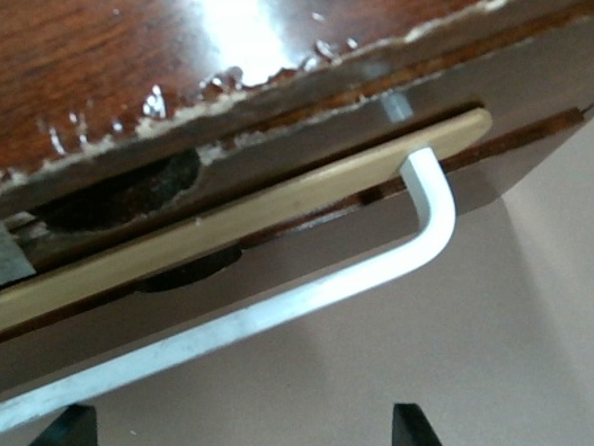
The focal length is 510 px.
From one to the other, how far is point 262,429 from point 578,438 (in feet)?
0.547

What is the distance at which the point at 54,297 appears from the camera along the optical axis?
137mm

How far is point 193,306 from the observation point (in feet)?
0.823

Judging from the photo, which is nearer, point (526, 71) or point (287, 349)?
point (526, 71)

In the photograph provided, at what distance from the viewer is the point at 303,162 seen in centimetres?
12.8

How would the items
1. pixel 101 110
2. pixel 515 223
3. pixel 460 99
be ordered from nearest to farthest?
pixel 101 110 → pixel 460 99 → pixel 515 223

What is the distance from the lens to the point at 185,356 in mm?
133

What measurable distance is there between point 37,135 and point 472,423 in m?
0.260

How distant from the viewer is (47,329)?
0.186 metres

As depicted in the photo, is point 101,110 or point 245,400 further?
point 245,400

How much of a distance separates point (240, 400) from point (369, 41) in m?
0.226

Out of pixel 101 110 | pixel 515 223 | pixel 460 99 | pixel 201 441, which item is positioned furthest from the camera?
pixel 515 223

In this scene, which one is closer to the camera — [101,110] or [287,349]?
[101,110]

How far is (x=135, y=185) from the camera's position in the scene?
11.4cm

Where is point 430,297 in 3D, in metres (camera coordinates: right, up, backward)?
(0.076, -0.042, -0.291)

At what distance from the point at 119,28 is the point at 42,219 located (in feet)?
0.141

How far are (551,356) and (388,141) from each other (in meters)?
0.206

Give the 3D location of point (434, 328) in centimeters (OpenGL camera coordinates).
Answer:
(7.7, -5.9, -28.6)

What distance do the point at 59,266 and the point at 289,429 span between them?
0.183 meters

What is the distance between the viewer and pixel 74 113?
9.0 centimetres

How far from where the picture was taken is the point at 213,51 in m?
0.094

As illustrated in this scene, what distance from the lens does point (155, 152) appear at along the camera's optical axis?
9.7 centimetres

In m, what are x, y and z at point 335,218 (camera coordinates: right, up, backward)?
(0.014, 0.002, -0.197)
